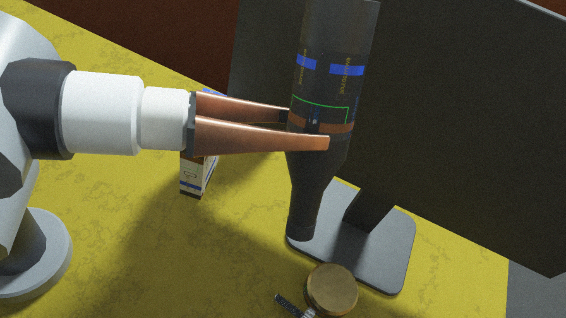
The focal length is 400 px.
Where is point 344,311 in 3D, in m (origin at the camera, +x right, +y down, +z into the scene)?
(0.094, 0.234, 0.619)

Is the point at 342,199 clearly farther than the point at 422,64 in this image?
Yes

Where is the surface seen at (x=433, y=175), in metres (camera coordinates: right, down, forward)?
(0.205, 0.022, 0.552)

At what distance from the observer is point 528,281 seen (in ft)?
5.052

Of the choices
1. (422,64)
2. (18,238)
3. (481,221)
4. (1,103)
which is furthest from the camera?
(481,221)

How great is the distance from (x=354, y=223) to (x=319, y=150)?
1.363 ft

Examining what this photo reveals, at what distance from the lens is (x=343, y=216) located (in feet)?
2.400

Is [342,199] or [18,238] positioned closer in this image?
[18,238]

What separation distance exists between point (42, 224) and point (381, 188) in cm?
50.9

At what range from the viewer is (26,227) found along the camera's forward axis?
0.511 meters

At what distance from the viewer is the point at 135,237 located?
0.652m

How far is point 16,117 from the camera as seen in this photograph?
0.934ft

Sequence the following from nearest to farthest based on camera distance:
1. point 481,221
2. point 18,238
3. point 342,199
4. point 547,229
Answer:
point 18,238
point 547,229
point 481,221
point 342,199

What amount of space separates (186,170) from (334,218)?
0.919 ft

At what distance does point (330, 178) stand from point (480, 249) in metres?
0.544

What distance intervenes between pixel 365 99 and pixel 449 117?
100 millimetres

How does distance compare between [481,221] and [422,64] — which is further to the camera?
[481,221]

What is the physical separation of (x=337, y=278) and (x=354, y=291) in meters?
0.033

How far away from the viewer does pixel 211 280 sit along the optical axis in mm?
638

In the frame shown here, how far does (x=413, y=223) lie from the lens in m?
0.768

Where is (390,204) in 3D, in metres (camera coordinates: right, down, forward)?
(0.173, 0.074, 0.650)

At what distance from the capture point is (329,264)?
2.156 ft

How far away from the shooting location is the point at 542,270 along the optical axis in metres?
0.604
